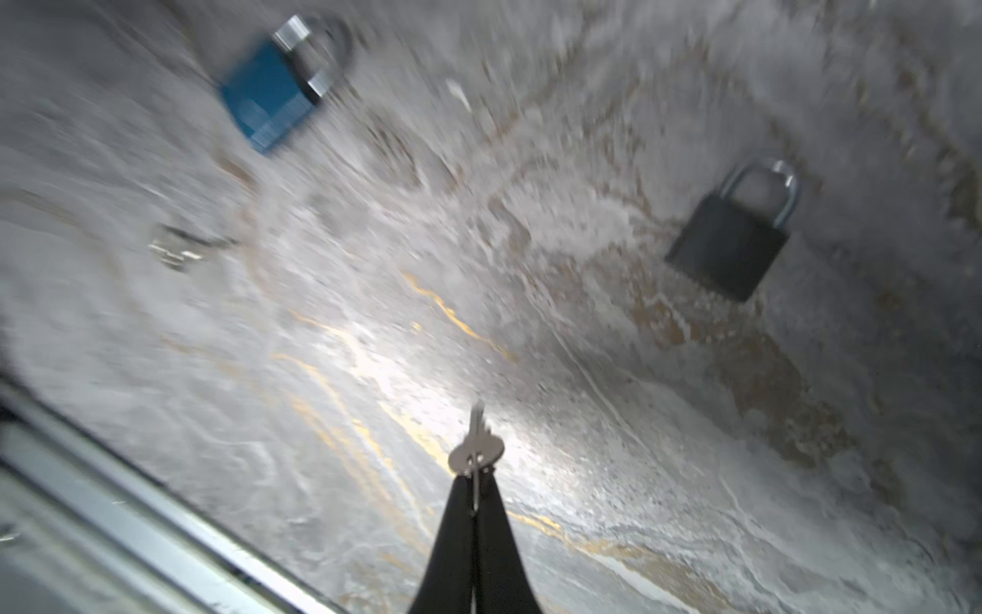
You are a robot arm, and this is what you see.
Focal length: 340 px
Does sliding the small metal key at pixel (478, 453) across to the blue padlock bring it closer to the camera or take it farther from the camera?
farther
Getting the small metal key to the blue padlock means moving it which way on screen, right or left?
left
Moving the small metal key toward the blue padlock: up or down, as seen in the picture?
up
